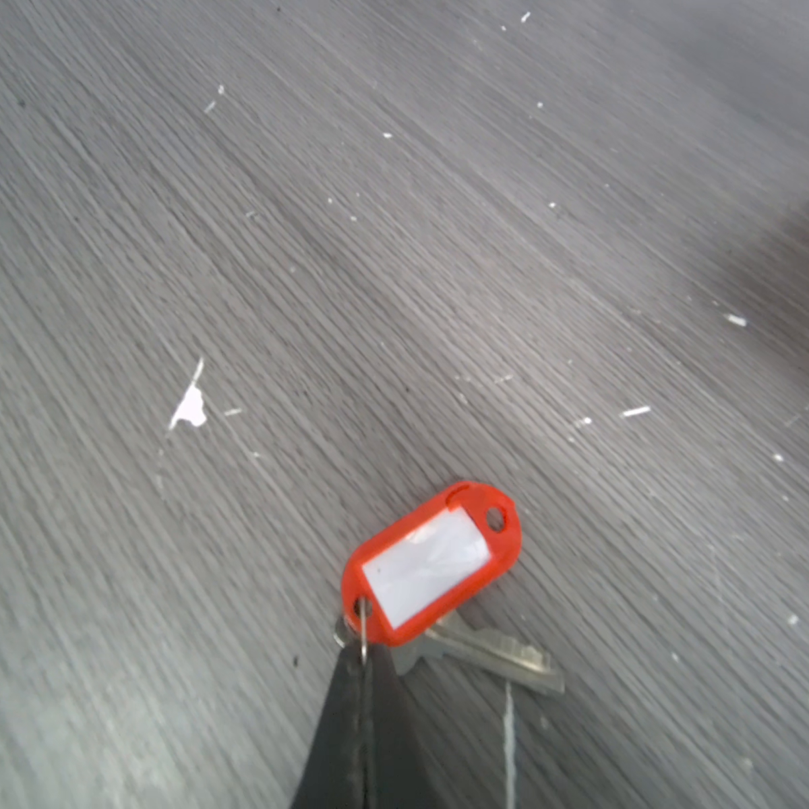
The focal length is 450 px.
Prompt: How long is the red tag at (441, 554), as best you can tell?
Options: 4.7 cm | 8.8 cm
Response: 4.7 cm

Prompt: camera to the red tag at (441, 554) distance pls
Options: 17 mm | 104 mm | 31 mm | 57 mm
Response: 104 mm

